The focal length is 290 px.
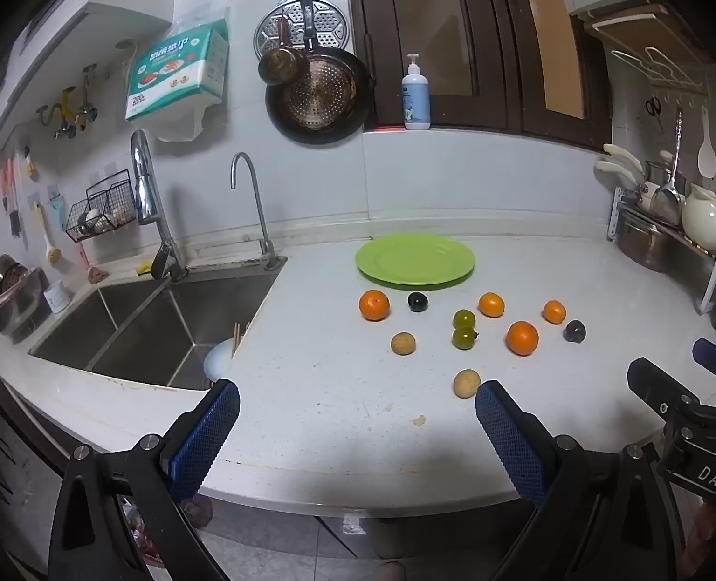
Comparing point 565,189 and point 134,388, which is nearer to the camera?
point 134,388

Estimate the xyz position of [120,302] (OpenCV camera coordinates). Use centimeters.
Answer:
(-77.1, 3.0, 69.1)

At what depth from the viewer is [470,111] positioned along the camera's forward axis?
55.6cm

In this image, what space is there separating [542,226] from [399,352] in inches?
22.22

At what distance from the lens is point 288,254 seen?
62.7 cm

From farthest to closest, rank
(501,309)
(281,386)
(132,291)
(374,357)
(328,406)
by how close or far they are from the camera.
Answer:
1. (132,291)
2. (501,309)
3. (374,357)
4. (281,386)
5. (328,406)

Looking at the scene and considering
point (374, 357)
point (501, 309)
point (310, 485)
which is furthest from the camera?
point (501, 309)

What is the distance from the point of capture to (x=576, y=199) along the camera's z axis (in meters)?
0.572

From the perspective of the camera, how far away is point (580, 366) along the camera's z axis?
0.850ft

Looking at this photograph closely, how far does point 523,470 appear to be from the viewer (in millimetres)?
63

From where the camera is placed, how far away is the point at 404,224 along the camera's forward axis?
0.636m

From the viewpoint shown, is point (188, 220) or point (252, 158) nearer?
point (252, 158)

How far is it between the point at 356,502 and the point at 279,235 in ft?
1.958

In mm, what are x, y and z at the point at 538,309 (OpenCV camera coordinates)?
(270, 27, 366)

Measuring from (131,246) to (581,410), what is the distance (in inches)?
43.49

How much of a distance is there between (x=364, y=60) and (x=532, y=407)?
2.336 feet

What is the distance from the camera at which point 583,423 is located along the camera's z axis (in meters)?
0.196

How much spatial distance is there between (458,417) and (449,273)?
0.891 feet

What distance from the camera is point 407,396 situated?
0.269m

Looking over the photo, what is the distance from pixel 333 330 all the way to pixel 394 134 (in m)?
0.437

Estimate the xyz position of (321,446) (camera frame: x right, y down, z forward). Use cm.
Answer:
(-3.3, 13.9, 22.6)

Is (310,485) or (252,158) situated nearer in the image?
(310,485)

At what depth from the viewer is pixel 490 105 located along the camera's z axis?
21.26 inches
